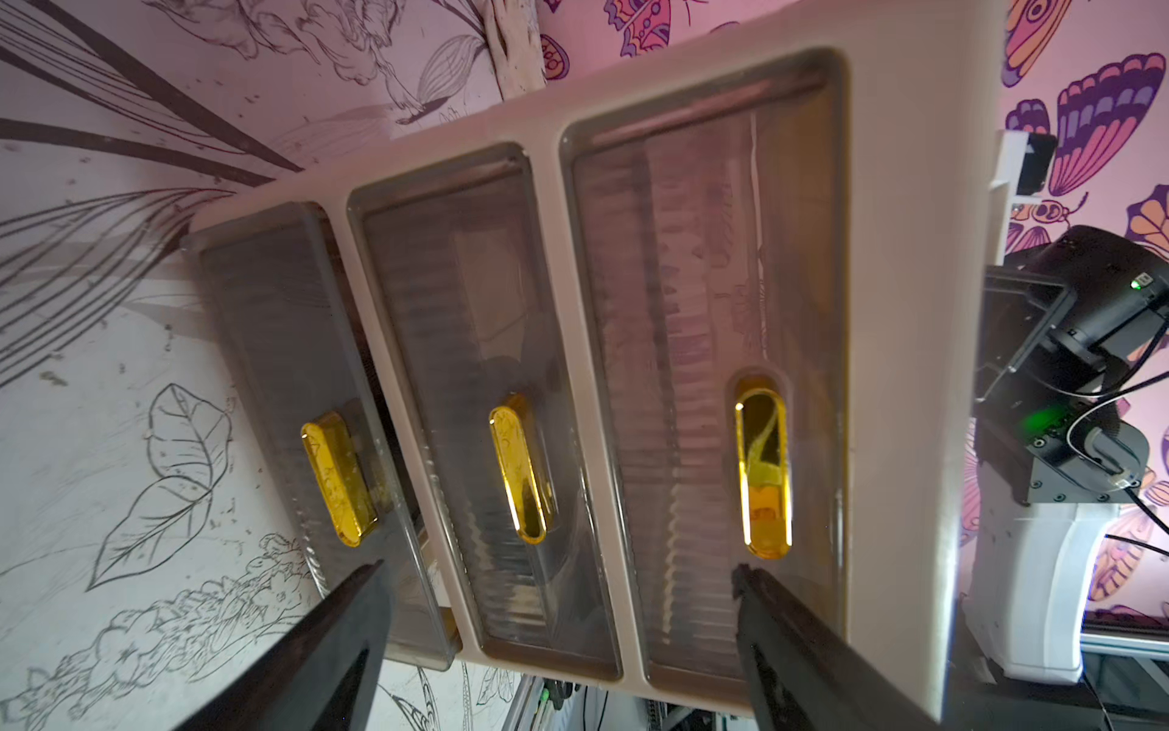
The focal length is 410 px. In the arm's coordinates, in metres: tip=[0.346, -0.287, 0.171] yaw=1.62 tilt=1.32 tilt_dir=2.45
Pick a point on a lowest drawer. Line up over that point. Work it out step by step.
Lowest drawer: at (303, 411)
Going straight down, the gripper lands at: (151, 561)
Error right in the picture ≈ 0.015 m
Error up in the picture ≈ 0.051 m
Picture right, in the arm's axes = (cos(yaw), sin(yaw)) = (cos(1.62), sin(1.62)) = (-0.049, 0.999)
Picture up, in the arm's axes = (-sin(yaw), cos(yaw)) = (-0.999, -0.049)
Move = error right × picture right + error up × picture up = 0.015 × (-0.049, 0.999) + 0.051 × (-0.999, -0.049) = (-0.052, 0.012) m
Goal = tip + move = (0.346, -0.287) + (-0.052, 0.012) = (0.294, -0.275) m
Distance to move = √((-0.052)² + 0.012²) = 0.053 m
Lined up before moving (within 0.02 m)? 0.053 ≥ 0.02, so no
